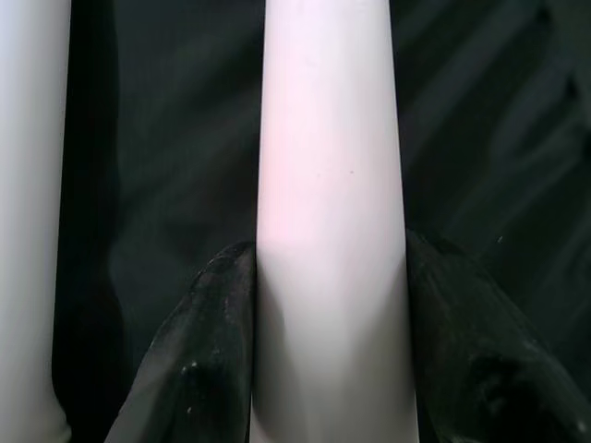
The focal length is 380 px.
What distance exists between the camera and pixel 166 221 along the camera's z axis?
106 millimetres

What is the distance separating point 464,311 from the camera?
6.1 centimetres

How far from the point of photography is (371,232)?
7.7 centimetres

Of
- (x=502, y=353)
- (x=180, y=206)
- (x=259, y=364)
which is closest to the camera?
(x=502, y=353)

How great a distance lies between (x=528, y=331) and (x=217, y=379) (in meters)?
0.050

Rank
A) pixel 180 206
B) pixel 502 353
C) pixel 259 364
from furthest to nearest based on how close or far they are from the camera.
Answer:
pixel 180 206, pixel 259 364, pixel 502 353

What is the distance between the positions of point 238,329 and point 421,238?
4.6cm

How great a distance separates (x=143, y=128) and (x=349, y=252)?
0.244ft

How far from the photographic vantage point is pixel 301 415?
71 millimetres

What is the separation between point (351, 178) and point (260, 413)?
0.052 metres

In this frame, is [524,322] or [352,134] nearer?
[524,322]

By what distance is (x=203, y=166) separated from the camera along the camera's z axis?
0.108m

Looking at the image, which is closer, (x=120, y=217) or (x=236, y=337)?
(x=236, y=337)

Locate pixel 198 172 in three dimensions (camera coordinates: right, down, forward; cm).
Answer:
(-2.8, -1.3, 10.8)

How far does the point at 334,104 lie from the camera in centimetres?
8.3

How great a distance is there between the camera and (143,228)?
0.346 feet

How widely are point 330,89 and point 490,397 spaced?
0.218ft

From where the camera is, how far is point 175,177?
0.108 m

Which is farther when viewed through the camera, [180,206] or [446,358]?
[180,206]

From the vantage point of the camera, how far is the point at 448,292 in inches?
2.58

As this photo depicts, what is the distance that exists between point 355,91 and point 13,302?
8.9cm

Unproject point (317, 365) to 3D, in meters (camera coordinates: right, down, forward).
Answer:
(0.004, 0.029, 0.071)

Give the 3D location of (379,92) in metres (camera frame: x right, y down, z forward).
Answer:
(0.020, -0.029, 0.087)
